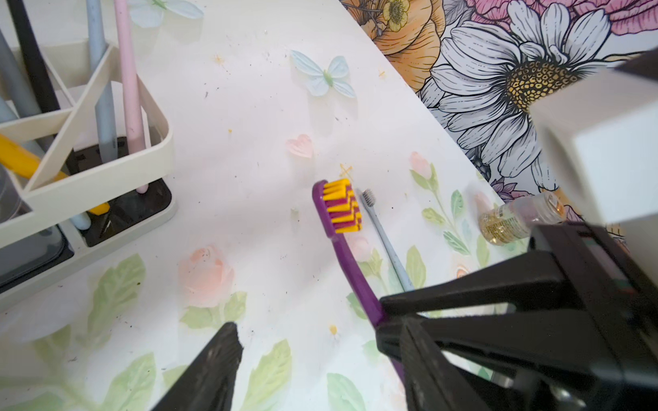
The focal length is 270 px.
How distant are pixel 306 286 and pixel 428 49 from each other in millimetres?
488

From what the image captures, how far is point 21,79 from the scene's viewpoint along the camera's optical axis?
13.5 cm

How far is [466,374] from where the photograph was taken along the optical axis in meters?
0.127

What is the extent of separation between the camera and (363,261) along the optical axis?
318mm

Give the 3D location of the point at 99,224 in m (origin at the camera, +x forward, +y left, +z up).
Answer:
(0.205, 0.176, -0.013)

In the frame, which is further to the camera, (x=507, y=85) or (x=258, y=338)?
(x=507, y=85)

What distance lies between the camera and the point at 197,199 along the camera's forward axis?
0.260 m

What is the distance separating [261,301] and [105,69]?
200 millimetres

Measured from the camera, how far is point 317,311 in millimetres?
273

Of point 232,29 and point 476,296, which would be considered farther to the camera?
point 232,29

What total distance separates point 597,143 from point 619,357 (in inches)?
2.59

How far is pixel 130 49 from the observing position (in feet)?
0.475

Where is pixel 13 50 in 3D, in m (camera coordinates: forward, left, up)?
(0.131, 0.164, 0.076)

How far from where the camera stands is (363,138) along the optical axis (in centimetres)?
39.7

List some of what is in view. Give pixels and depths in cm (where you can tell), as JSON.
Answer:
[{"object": "small bottle", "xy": [505, 222], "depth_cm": 40.2}, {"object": "grey-blue toothbrush", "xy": [387, 239], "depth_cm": 34.2}, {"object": "purple handle", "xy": [346, 256]}]

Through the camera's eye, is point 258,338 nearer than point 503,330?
No

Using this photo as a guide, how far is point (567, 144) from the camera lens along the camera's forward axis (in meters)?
0.066

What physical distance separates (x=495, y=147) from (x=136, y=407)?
61.4cm
